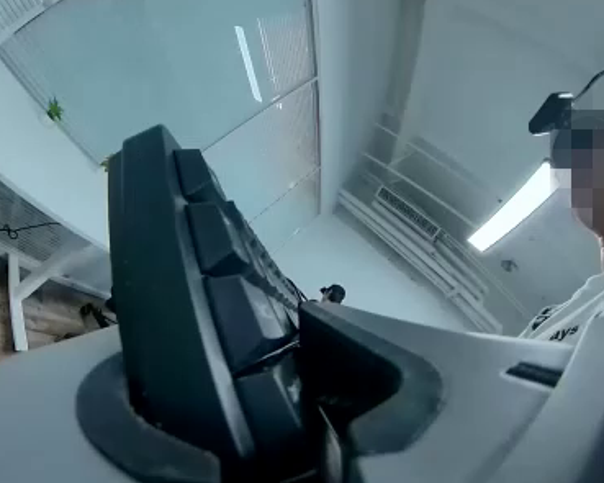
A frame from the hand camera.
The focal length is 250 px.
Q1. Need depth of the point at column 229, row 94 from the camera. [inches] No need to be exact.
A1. Estimated at 45 in.

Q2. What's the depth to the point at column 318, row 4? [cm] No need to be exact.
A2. I'd estimate 101 cm.

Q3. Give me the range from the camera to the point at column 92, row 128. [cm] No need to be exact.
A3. Depth: 77 cm.

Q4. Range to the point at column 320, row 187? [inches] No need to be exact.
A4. Estimated at 106 in.

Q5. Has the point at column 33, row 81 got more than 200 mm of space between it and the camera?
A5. yep

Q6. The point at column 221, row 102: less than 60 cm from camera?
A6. nope

